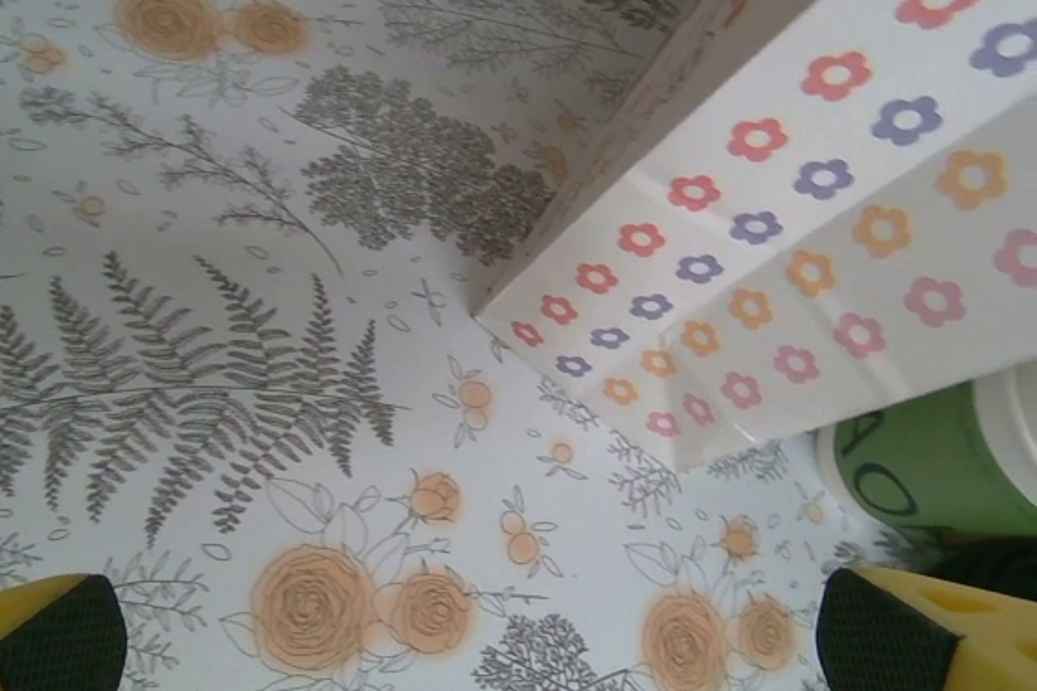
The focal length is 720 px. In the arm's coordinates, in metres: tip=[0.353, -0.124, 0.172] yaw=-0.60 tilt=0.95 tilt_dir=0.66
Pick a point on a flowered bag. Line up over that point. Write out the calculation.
Flowered bag: at (789, 249)
Spot straight below the gripper: (273, 644)
Offset right in the picture ≈ 0.120 m
Offset up in the picture ≈ 0.104 m
Picture right, in the arm's axes = (cos(yaw), sin(yaw)) = (cos(-0.60), sin(-0.60)) = (0.825, -0.565)
Picture up, in the arm's axes = (-sin(yaw), cos(yaw)) = (0.565, 0.825)
Move = offset right × picture right + offset up × picture up = 0.120 × (0.825, -0.565) + 0.104 × (0.565, 0.825) = (0.158, 0.018) m
Goal = tip + move = (0.353, -0.124) + (0.158, 0.018) = (0.511, -0.106) m
Distance to move = √(0.158² + 0.018²) = 0.159 m
Lined up before the move (within 0.02 m)? 0.159 ≥ 0.02, so no
